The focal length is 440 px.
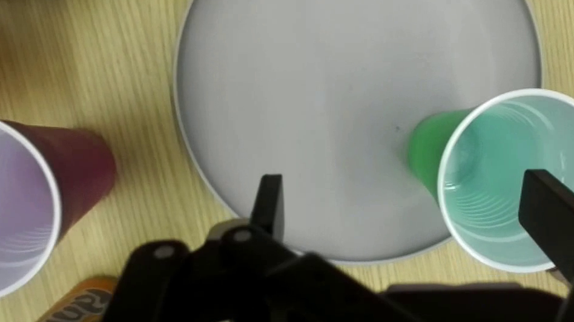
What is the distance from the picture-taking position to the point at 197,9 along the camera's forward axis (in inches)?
12.50

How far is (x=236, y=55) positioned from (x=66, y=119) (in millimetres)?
131

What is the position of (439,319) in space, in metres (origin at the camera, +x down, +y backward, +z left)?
(0.032, -0.088, -0.031)

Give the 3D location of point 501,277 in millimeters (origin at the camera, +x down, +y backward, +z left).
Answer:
(94, -348, -171)

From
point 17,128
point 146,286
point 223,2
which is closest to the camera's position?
point 146,286

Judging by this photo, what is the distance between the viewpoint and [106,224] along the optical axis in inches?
13.44

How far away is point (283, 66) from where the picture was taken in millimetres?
324

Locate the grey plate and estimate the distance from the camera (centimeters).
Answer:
(340, 78), 32.5 centimeters

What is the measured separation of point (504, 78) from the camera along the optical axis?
0.32 meters

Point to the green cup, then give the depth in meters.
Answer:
(496, 151), 0.297 meters

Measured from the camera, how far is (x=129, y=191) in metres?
0.34

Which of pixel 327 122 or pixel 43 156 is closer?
pixel 43 156

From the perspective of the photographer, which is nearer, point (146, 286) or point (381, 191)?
point (146, 286)

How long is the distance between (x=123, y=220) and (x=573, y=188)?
298mm

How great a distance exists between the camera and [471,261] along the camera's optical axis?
1.134 feet

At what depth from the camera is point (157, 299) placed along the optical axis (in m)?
0.10

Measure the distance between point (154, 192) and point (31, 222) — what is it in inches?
3.09

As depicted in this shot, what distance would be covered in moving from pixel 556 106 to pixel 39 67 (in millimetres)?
332

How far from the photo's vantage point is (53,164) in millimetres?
224
